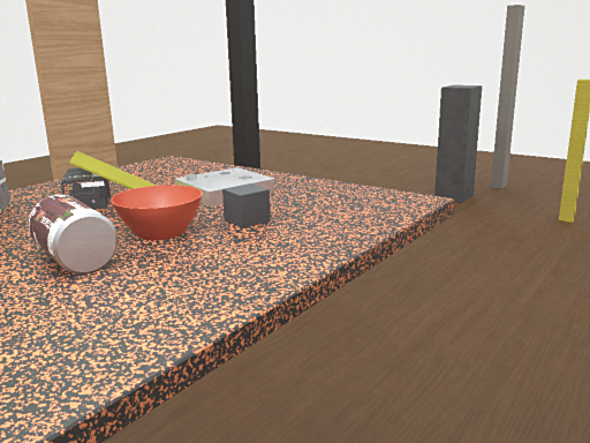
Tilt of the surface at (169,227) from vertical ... 34°
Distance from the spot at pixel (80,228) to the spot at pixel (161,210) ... 0.116 m
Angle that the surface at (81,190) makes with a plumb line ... 0°
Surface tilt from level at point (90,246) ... 90°
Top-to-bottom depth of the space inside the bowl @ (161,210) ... 0.048 m
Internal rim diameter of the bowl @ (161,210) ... 0.120 m
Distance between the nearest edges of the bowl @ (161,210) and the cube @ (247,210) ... 0.036 m
